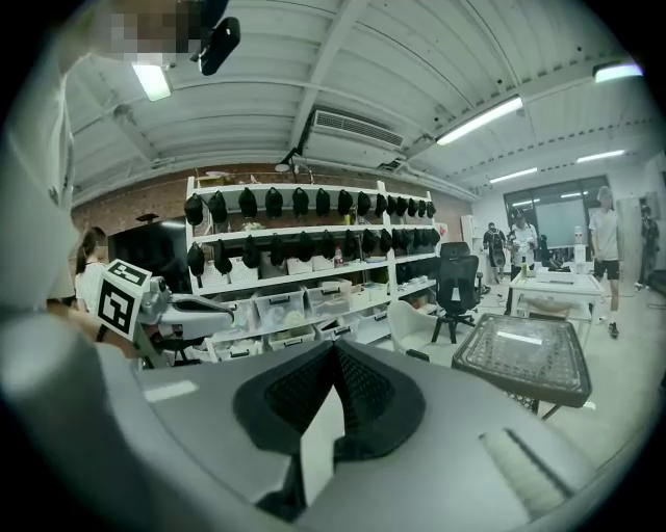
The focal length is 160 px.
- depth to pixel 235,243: 1.40 metres
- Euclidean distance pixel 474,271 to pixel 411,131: 2.11 metres
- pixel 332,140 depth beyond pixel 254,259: 0.43 metres
